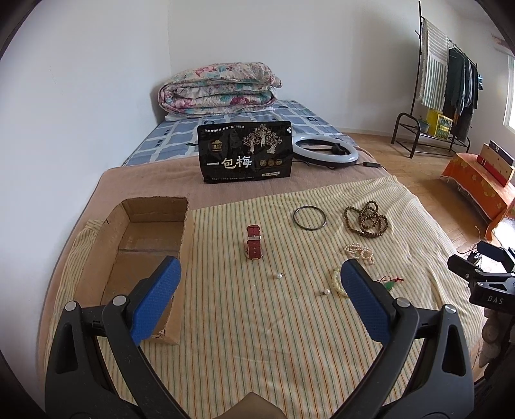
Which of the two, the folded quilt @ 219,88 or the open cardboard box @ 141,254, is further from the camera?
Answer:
The folded quilt, it's more distant.
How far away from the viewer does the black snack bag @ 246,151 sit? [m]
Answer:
It's 0.481 m away.
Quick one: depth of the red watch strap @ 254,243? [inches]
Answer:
11.7 in, roughly.
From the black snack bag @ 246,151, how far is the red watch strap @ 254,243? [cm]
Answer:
~26.5 cm
